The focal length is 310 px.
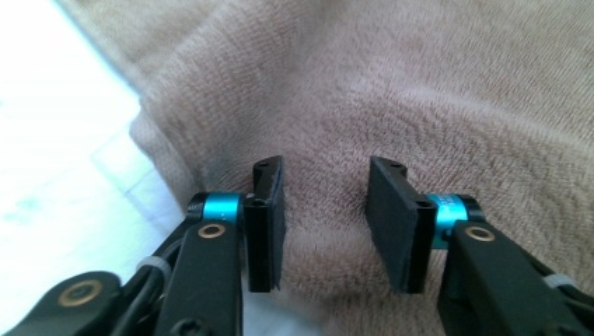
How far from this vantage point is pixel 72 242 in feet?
0.352

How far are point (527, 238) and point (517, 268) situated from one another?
0.145 ft

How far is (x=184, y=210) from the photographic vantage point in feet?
0.325

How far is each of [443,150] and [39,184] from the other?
15.0cm

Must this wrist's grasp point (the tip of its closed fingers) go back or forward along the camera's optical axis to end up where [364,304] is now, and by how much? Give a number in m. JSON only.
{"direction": "back", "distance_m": 0.029}

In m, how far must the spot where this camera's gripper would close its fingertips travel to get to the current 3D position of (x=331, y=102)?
0.033

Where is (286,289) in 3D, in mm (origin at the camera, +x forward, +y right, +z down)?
(86, -3, 34)

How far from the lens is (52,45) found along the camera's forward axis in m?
0.145

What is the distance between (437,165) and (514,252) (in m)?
0.043

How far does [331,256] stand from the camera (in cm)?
8.8

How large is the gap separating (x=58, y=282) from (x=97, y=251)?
0.58 inches

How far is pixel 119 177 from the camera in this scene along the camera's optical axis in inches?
4.62

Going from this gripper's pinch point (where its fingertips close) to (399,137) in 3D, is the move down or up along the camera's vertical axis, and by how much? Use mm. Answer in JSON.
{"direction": "up", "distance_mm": 18}

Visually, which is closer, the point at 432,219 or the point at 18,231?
the point at 432,219

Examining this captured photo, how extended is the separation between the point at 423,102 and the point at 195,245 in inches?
3.70

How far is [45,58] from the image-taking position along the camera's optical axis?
142mm

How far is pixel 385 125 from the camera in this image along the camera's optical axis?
0.361 feet

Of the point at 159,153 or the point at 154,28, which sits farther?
the point at 154,28

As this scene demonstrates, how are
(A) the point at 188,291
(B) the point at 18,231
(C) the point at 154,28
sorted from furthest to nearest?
(C) the point at 154,28 > (B) the point at 18,231 > (A) the point at 188,291

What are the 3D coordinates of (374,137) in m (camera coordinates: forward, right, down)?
(0.109, 0.028, -0.011)

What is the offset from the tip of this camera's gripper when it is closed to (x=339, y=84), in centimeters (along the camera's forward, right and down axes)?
(0.9, 0.8, -4.1)

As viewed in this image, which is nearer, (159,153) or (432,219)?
(432,219)

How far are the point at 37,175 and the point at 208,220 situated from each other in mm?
92

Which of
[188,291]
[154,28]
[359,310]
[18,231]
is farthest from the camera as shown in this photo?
[154,28]

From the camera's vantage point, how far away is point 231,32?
9.7 cm

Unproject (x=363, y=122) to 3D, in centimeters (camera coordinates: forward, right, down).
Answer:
(11.1, 2.4, -1.7)

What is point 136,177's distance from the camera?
0.117 meters
